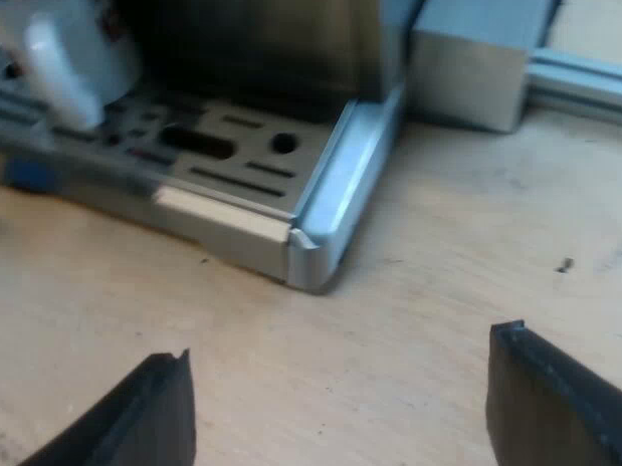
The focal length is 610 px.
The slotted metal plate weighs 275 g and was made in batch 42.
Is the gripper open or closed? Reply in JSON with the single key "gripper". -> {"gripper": "open"}
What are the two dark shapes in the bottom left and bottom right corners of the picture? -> The gripper's fingers
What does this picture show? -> A close-up from a gripper's camera shows a metal device with a slotted plate standing on a light wooden surface, with two dark gripper fingers at the bottom edge.
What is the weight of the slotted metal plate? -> The slotted metal plate weighs 275 g.
I'd like the distance from the camera to the grey block @ (472, 64). Report lengths in cm. Round it. -> around 42 cm
